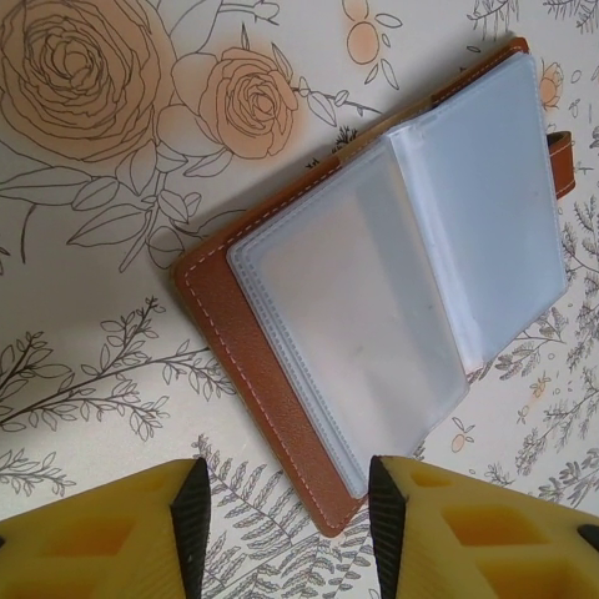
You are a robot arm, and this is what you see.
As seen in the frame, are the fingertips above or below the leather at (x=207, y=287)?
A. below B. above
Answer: A
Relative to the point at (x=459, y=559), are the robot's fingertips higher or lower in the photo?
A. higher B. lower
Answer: A
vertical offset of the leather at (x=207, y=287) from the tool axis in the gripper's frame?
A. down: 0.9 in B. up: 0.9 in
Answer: B
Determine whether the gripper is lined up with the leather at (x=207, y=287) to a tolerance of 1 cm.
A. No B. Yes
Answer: A
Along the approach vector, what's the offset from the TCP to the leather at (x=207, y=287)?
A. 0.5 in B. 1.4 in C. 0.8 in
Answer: B
